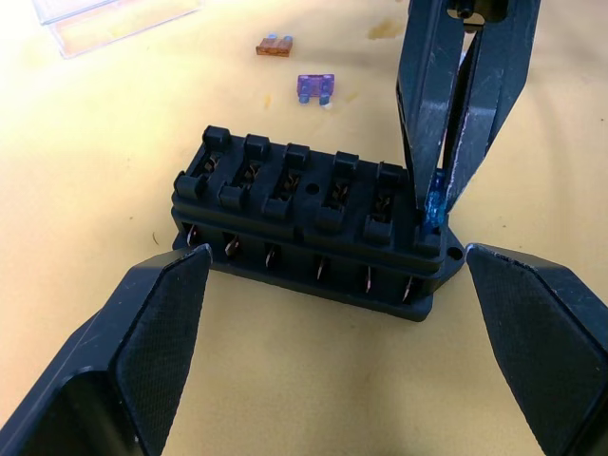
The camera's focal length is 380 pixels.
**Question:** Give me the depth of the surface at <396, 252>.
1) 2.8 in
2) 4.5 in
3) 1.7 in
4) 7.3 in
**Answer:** 2

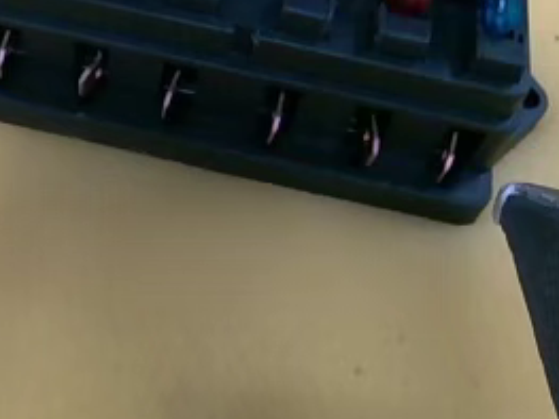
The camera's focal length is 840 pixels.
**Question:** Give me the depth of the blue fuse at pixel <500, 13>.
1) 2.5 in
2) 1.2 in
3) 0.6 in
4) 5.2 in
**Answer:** 4

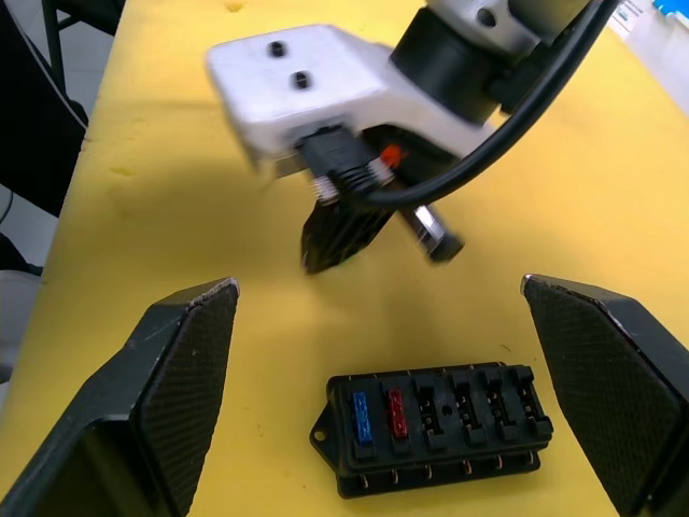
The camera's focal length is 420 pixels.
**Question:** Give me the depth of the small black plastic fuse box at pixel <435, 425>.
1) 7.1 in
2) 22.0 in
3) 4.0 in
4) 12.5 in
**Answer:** 1

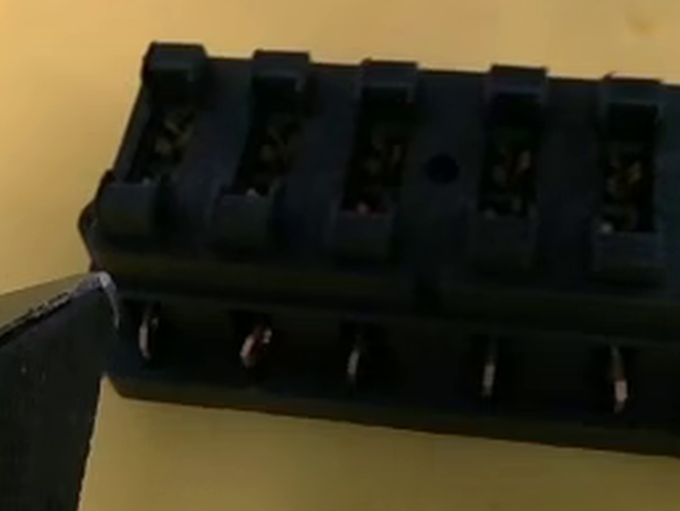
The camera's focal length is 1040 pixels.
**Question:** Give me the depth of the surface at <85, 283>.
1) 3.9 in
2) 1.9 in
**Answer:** 1

